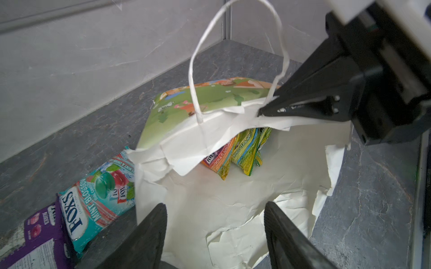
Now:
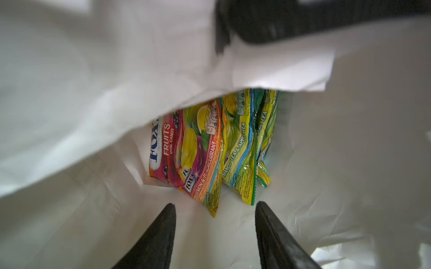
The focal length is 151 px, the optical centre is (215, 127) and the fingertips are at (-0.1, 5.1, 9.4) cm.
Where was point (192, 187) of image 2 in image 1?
[212, 160]
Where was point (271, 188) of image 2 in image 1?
[262, 167]
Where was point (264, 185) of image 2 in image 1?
[258, 165]
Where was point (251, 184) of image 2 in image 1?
[251, 163]
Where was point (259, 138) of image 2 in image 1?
[261, 137]
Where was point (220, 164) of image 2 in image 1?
[233, 149]
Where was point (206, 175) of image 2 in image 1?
[223, 154]
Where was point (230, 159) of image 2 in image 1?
[240, 147]
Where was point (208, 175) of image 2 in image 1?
[224, 154]
